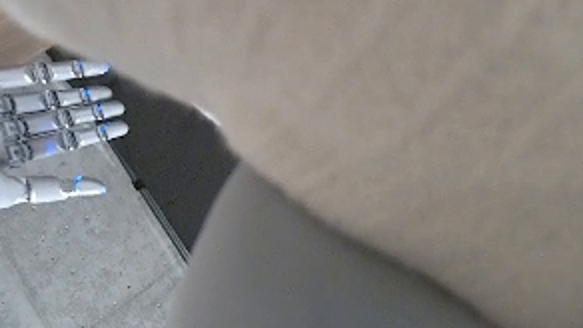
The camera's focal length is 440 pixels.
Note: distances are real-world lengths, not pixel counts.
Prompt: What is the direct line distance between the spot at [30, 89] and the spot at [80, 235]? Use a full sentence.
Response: The 3D distance between the spot at [30, 89] and the spot at [80, 235] comes to 62.3 centimeters.

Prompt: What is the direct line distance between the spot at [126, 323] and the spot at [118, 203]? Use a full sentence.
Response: The 3D distance between the spot at [126, 323] and the spot at [118, 203] comes to 28.4 centimeters.

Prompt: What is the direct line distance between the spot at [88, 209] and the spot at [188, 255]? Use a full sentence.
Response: The 3D distance between the spot at [88, 209] and the spot at [188, 255] comes to 26.0 centimeters.

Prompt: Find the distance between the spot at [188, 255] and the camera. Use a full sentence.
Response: The range from the camera to the spot at [188, 255] is 127.8 centimeters.

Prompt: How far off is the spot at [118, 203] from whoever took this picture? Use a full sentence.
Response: Measured from the camera, the spot at [118, 203] is 124.6 centimeters away.

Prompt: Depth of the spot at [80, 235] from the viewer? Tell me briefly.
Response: The spot at [80, 235] is at a depth of 113.0 centimeters.

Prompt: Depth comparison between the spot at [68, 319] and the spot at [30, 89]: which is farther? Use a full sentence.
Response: Between the spot at [68, 319] and the spot at [30, 89], the object deeper in the scene is the spot at [68, 319].

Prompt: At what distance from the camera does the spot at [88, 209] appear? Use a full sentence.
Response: Seen from the camera, the spot at [88, 209] lies at a depth of 117.2 centimeters.

